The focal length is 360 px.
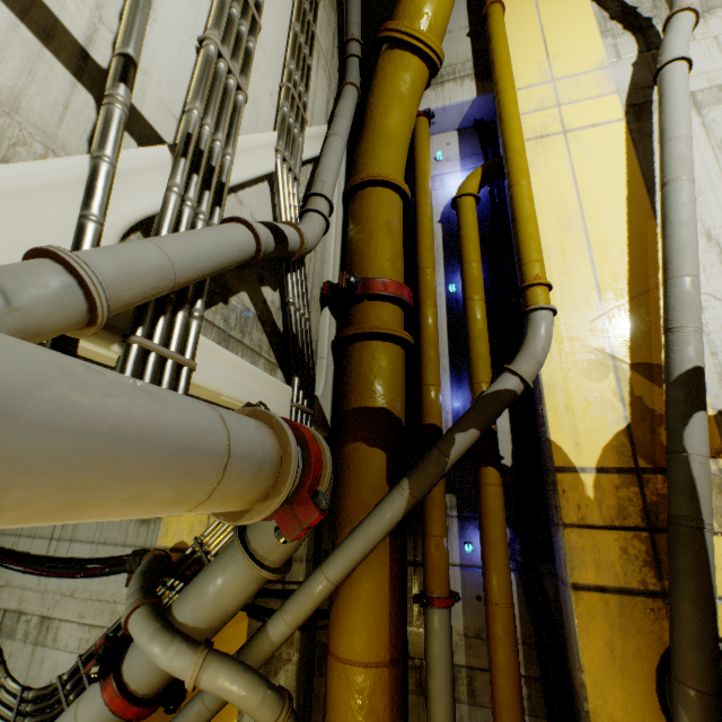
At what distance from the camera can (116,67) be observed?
1701mm

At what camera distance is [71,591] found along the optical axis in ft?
14.1

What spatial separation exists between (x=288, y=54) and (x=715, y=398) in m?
5.20

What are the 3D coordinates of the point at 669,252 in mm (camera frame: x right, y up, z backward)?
(2748, 969, -3215)

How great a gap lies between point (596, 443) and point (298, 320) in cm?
297

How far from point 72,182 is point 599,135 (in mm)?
5346

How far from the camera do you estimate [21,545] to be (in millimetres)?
4734

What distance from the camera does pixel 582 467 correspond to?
3275mm

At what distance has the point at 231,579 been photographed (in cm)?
310

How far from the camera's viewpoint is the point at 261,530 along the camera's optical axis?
10.2 feet

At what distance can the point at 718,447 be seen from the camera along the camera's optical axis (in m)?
3.05

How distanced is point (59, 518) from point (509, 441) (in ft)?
12.6

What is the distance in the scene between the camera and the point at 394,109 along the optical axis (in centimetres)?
493

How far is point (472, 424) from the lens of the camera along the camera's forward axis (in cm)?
328

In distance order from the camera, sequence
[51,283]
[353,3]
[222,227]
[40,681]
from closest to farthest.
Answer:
1. [51,283]
2. [222,227]
3. [40,681]
4. [353,3]

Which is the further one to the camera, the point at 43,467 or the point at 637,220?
the point at 637,220

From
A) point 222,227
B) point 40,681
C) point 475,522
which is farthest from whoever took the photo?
point 40,681

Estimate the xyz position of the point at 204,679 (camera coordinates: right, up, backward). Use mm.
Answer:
(-1205, -2459, -2785)

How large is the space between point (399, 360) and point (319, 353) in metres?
0.91

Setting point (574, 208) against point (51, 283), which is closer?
point (51, 283)

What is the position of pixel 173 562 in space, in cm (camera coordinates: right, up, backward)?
(-210, -225, -403)

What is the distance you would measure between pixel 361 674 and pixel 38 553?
4.43 meters

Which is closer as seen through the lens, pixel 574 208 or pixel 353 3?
pixel 574 208
